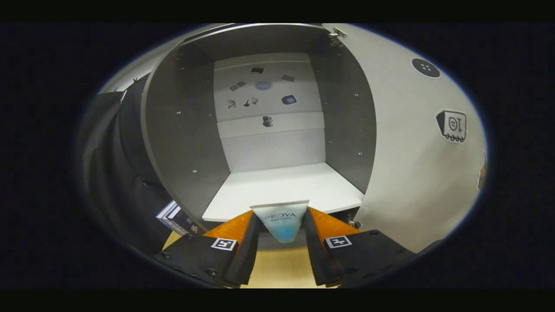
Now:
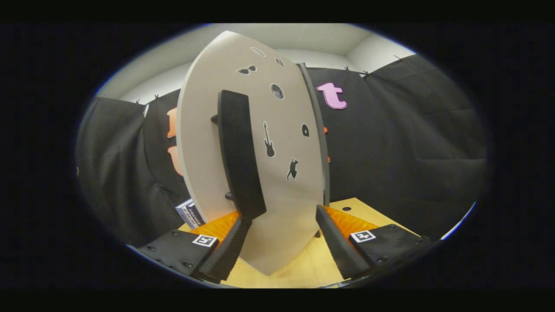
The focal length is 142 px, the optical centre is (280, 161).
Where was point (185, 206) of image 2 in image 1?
[166, 215]
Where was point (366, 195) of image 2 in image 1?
hidden
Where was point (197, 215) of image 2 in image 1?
[184, 224]
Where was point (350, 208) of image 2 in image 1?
hidden
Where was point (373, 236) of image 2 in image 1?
on the gripper
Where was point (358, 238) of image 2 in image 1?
on the gripper
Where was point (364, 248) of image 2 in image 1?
on the gripper
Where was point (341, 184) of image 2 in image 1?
hidden
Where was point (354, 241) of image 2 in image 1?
on the gripper
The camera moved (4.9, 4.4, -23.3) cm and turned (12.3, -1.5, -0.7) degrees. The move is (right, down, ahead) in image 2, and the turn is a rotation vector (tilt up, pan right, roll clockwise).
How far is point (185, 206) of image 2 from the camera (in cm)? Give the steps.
Match in image 1: (166, 215)
Lens distortion: too large to triangulate
Depth ≈ 52.6 cm
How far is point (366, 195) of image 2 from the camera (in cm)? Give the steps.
Match in image 1: hidden, so can't triangulate
Depth ≈ 96.8 cm
